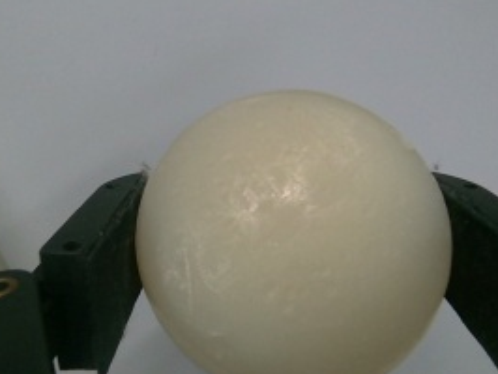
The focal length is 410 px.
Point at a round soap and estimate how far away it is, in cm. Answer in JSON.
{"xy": [294, 232], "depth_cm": 7.2}
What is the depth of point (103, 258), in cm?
7.2
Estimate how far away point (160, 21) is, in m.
0.237
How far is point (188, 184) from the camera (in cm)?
7.9
